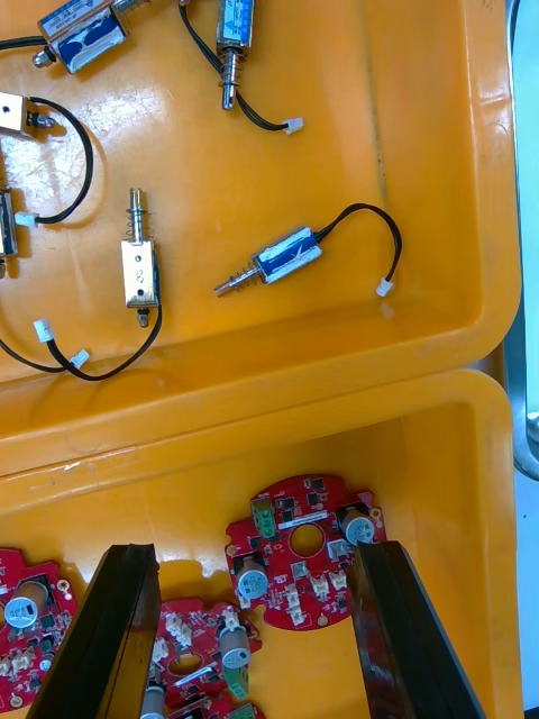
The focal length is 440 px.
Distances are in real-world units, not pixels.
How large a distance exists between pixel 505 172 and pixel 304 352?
9.7 centimetres

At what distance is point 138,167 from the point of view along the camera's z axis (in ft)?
0.651

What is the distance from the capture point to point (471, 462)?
0.631 ft

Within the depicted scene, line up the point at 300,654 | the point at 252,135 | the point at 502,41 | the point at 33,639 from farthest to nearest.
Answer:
1. the point at 300,654
2. the point at 33,639
3. the point at 252,135
4. the point at 502,41

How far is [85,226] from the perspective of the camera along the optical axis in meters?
0.201

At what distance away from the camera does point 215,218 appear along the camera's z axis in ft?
0.681

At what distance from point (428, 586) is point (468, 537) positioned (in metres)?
0.080

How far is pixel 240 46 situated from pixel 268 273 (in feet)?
0.305

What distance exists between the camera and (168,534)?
24.2cm

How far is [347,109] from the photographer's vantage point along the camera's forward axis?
20.5 centimetres

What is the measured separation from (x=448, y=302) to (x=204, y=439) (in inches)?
4.48

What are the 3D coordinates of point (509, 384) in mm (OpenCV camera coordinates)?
(126, 18, 221)

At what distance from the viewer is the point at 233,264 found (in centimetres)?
21.3

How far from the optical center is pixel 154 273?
0.199m

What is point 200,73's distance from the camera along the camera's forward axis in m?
0.193

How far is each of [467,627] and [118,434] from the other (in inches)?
8.28

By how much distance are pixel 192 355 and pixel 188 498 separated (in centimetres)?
8.8

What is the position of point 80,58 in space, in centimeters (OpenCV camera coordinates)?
(-7.2, -11.7, 17.6)

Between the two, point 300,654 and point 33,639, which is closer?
point 33,639

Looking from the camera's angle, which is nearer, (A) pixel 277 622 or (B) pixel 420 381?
(B) pixel 420 381

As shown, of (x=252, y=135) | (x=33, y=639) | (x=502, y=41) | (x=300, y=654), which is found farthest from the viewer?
(x=300, y=654)

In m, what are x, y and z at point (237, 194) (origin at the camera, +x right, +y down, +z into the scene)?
(-0.010, -0.072, 0.207)

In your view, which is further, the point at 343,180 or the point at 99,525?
the point at 99,525
